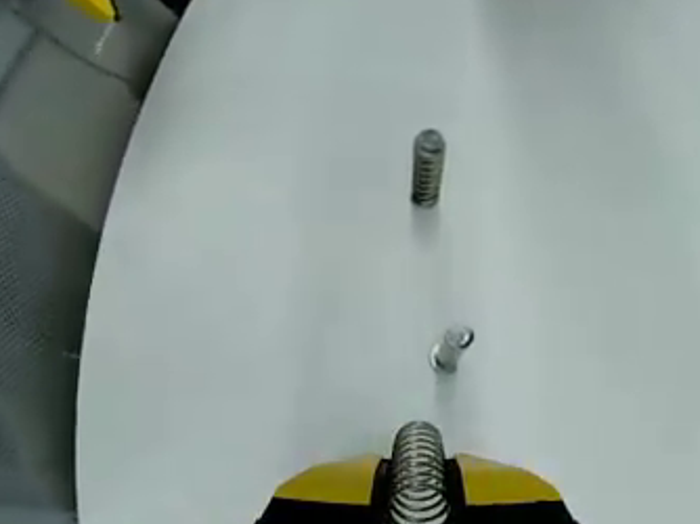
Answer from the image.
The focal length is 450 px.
The distance from the camera to the spring seen at [418, 466] is 115 mm.
Seen from the camera, the spot at [242, 472] lies at a depth of 209 mm.
The depth of the spot at [575, 428] is 198 mm.
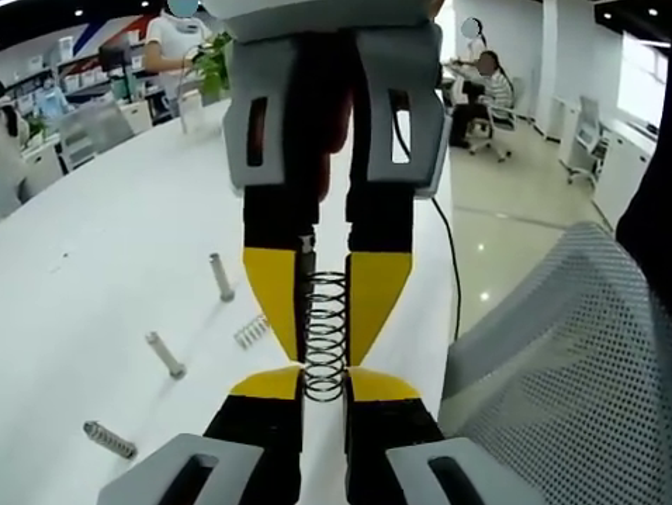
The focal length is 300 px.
The distance from the camera to the loose spring seen at [250, 329] is 269 mm.
Seen from the camera, the spot at [408, 317] lies at a depth of 286 mm.
The depth of the spot at [96, 87] is 3130 mm.
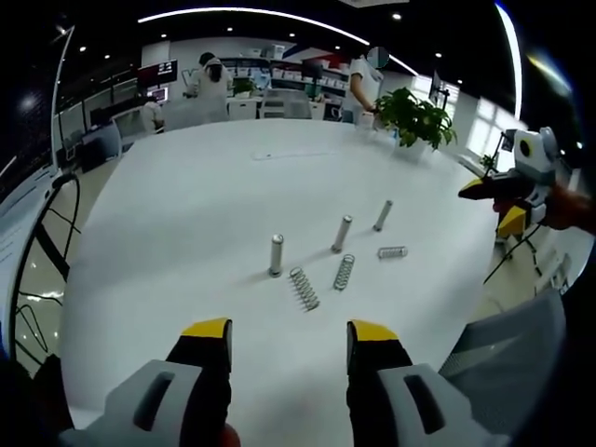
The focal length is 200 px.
The distance from the camera to the pins seen at [343, 233] is 251 mm.
Seen from the camera, the spot at [299, 69] lies at a depth of 3981 mm.
The depth of the spot at [429, 291] is 231 mm.
